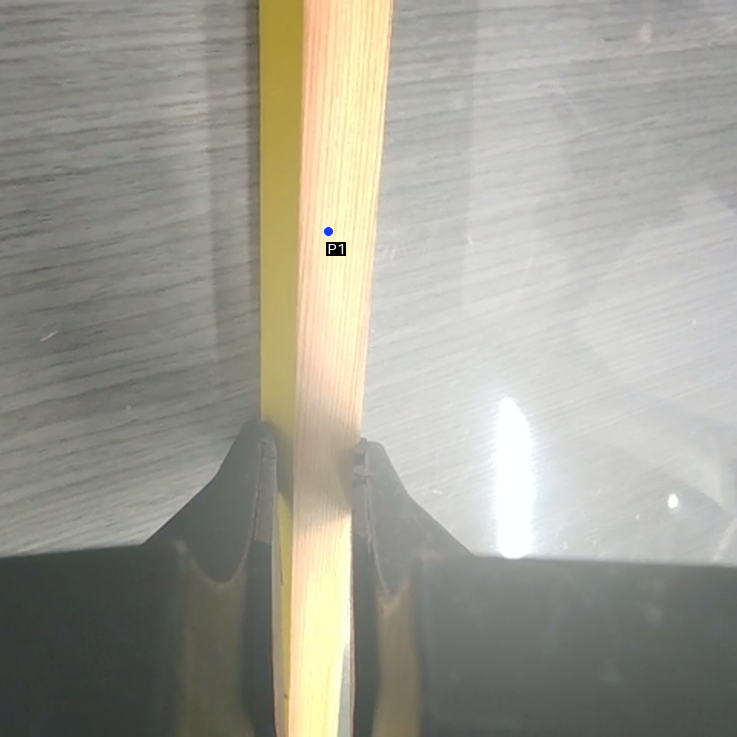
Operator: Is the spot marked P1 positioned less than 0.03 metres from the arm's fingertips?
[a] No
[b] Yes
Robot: a
